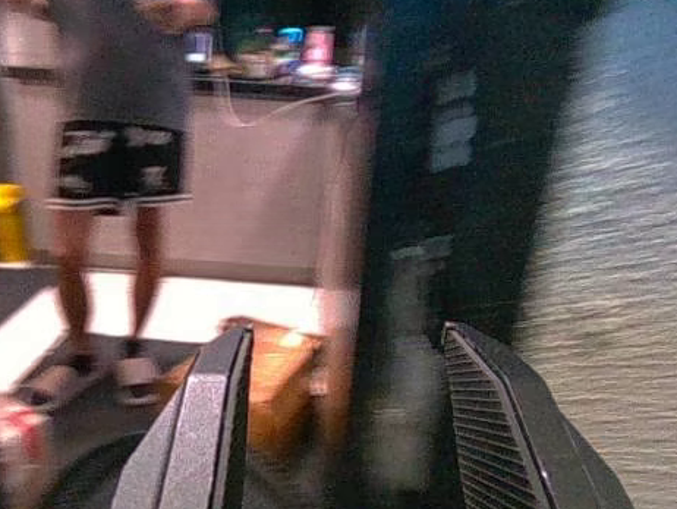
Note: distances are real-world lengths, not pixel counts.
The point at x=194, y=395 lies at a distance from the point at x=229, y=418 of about 1.0cm.
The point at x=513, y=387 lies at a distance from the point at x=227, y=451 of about 4.2cm.
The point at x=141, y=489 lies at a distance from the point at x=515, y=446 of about 4.8cm.
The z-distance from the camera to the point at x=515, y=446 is 8.0cm.
